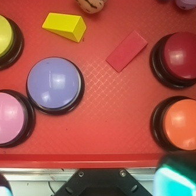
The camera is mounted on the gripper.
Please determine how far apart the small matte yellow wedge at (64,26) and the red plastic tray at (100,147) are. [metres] Looks like 0.188 m.
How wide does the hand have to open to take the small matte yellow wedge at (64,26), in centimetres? Maybe 3.3 cm.
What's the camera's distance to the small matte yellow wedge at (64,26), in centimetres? Its depth is about 28.1 cm.
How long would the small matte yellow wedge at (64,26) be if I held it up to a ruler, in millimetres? Roughly 65 mm.
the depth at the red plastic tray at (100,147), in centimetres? Somewhere near 28.8 cm.
